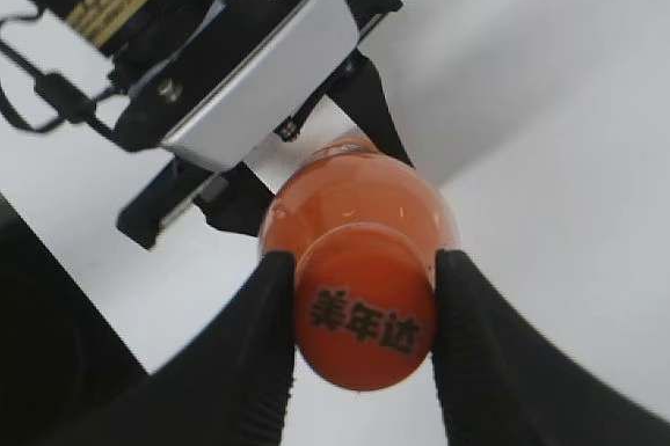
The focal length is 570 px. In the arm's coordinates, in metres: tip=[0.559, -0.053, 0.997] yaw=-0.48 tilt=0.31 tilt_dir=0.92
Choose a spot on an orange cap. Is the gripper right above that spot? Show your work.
Orange cap: pixel (365, 319)
Going straight down, the gripper lands at: (367, 295)
Error right in the picture ≈ -0.001 m
Error up in the picture ≈ -0.002 m
Picture right, in the arm's axes = (cos(yaw), sin(yaw)) = (cos(-0.48), sin(-0.48)) = (0.887, -0.462)
Picture up, in the arm's axes = (-sin(yaw), cos(yaw)) = (0.462, 0.887)
Move = error right · picture right + error up · picture up = -0.001 · (0.887, -0.462) + (-0.002) · (0.462, 0.887) = (-0.002, -0.001) m
Target = tip + move = (0.559, -0.053) + (-0.002, -0.001) = (0.557, -0.054) m
Distance to move = √((-0.002)² + (-0.001)²) = 0.002 m
Lined up (within 0.02 m)? 0.002 < 0.02, so yes
